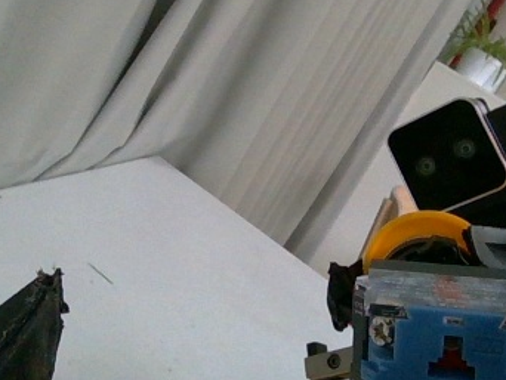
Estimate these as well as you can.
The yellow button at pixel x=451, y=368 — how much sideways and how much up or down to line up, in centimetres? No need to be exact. right: 3 cm, then down: 1 cm
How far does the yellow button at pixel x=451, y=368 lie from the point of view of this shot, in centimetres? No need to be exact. 10 cm
